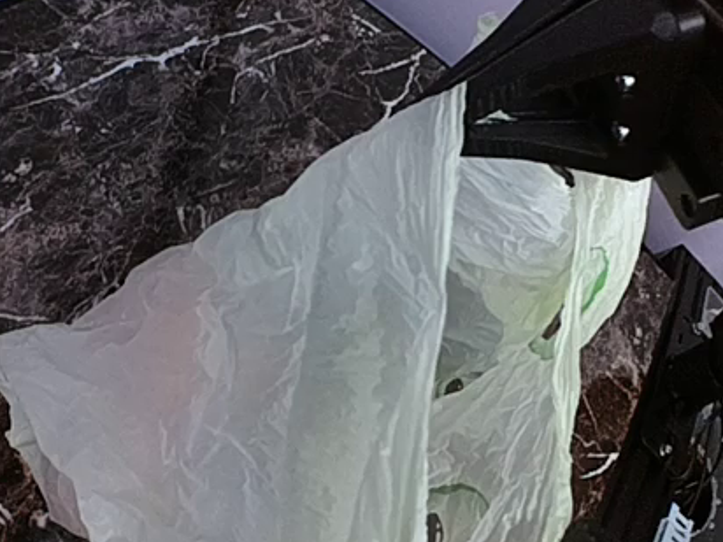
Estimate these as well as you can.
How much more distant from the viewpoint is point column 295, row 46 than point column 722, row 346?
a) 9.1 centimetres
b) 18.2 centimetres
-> a
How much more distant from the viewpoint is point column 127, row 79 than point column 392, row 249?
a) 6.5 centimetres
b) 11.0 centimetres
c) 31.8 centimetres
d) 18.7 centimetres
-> c
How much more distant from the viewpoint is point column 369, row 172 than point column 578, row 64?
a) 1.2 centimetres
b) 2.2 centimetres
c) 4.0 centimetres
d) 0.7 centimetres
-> b
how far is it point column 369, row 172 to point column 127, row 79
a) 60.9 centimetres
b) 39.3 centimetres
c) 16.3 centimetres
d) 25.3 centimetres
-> b
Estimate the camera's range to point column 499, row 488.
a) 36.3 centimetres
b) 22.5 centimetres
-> b
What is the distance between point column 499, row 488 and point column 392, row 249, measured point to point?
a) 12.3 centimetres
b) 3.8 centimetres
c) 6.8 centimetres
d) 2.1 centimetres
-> a
